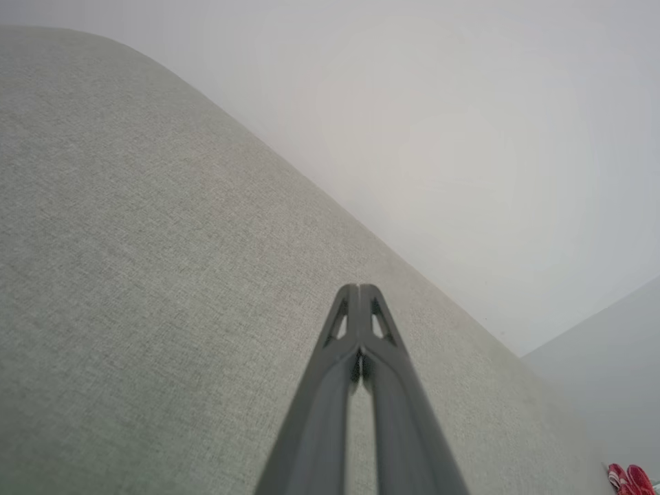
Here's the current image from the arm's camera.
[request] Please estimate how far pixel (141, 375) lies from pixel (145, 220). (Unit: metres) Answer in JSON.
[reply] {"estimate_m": 0.112}
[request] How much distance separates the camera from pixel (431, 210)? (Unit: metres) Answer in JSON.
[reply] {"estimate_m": 0.650}
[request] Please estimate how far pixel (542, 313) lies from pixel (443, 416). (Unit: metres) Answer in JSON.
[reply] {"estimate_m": 0.592}
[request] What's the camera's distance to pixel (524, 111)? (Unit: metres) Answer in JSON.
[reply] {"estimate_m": 0.524}
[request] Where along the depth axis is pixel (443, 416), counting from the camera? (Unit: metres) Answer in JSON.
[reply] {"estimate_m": 0.294}
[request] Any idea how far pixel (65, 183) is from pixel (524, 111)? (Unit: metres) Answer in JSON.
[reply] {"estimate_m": 0.612}
